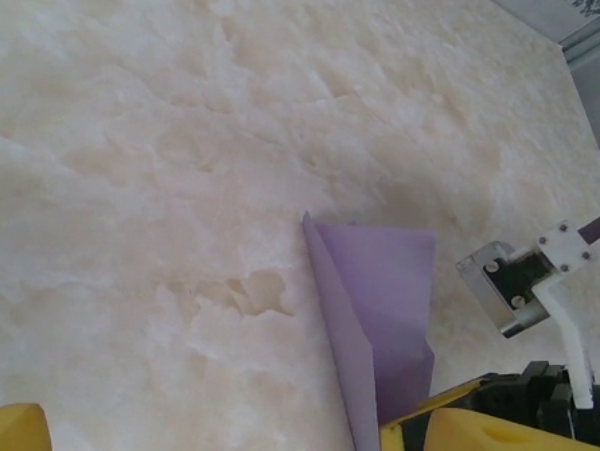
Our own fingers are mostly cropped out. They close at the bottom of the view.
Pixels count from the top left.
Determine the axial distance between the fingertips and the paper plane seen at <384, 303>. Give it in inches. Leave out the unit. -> 8.8
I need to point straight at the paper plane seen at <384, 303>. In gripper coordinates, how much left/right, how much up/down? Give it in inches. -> right 3.8, down 4.6
